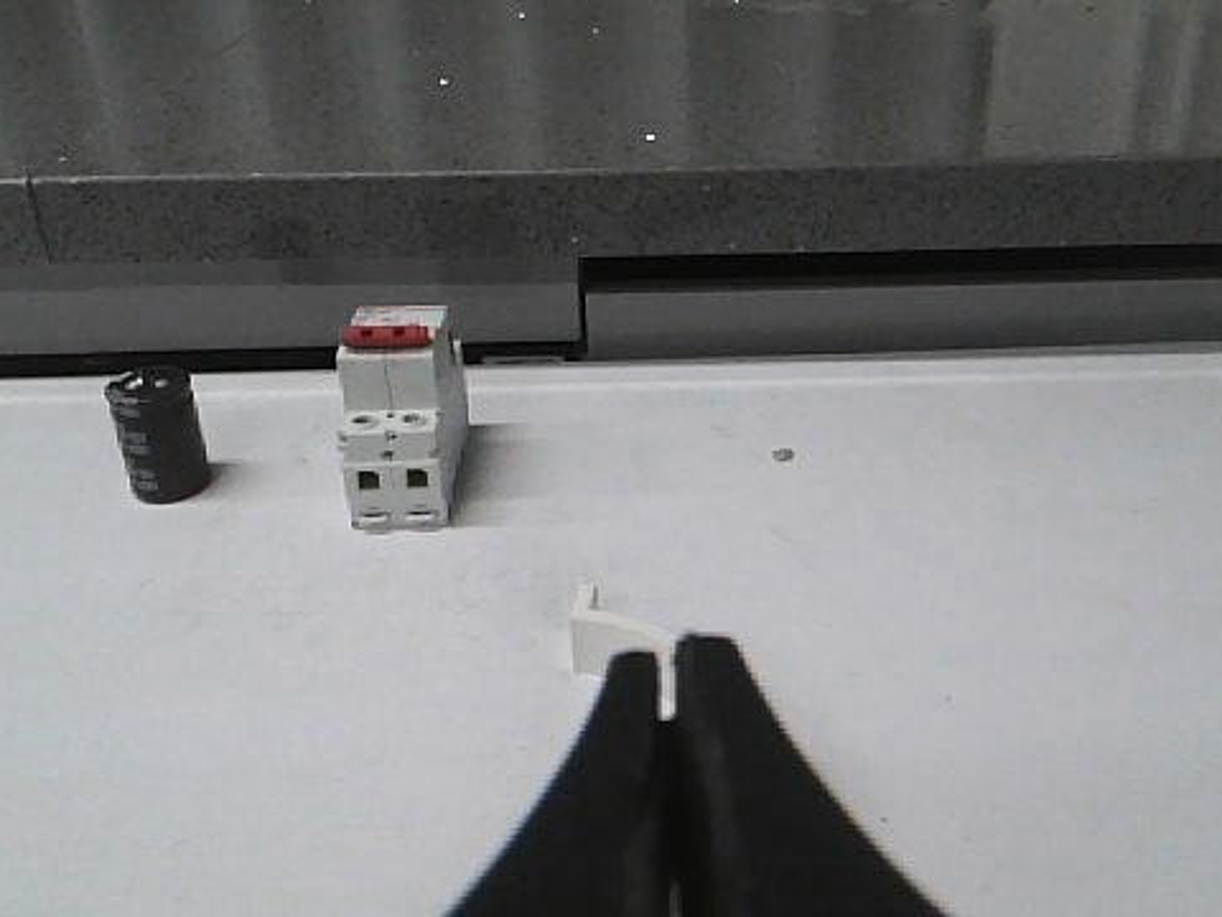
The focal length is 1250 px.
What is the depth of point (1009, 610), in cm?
41.9
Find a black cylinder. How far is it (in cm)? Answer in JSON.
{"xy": [151, 401], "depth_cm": 46.9}
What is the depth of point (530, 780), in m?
0.356
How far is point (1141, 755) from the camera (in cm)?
35.9
